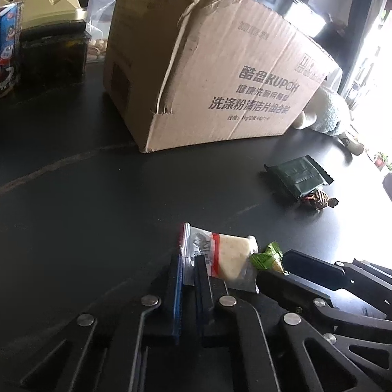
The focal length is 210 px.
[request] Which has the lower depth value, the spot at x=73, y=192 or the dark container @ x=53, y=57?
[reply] spot at x=73, y=192
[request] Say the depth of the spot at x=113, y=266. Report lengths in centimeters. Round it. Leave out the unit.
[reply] 11
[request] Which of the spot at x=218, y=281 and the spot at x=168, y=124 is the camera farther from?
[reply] spot at x=168, y=124
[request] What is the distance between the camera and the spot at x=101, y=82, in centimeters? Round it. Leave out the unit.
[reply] 24
